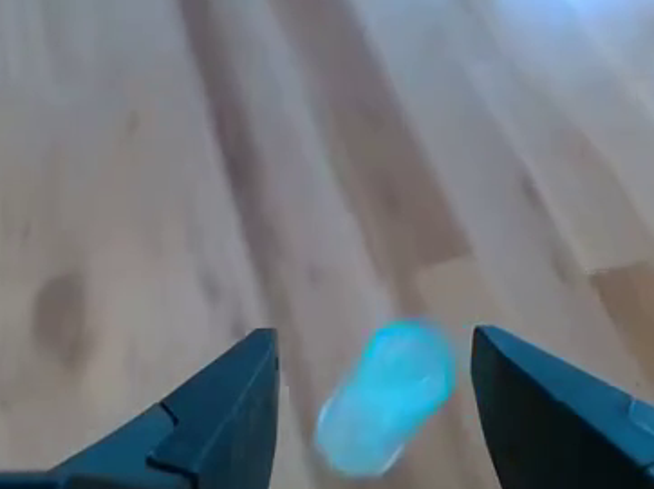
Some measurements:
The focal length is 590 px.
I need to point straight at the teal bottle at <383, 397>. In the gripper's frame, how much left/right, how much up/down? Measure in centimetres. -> right 0.2 centimetres / down 2.4 centimetres
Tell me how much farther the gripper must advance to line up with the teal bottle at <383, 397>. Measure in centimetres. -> 2.0 centimetres
